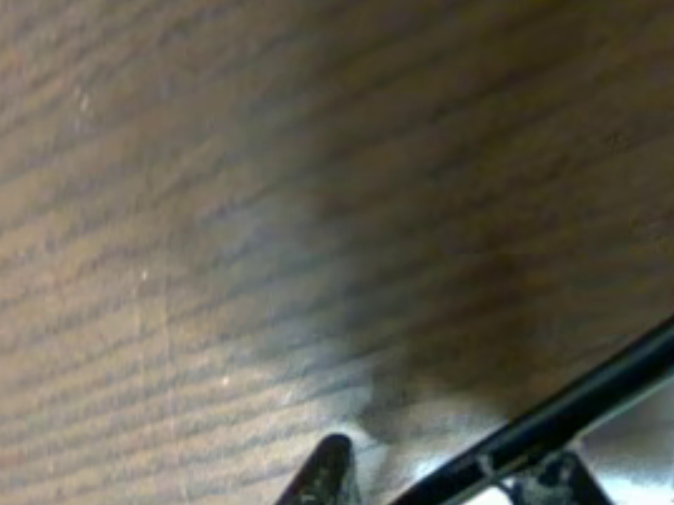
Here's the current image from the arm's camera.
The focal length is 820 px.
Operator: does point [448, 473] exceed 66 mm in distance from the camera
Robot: Yes
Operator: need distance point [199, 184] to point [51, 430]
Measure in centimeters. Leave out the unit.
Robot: 5.0
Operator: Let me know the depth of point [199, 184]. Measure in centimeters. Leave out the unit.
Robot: 10.6
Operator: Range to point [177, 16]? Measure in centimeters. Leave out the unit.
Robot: 10.0
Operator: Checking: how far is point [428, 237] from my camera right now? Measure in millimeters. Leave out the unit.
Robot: 97
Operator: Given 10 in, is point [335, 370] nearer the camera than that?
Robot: Yes
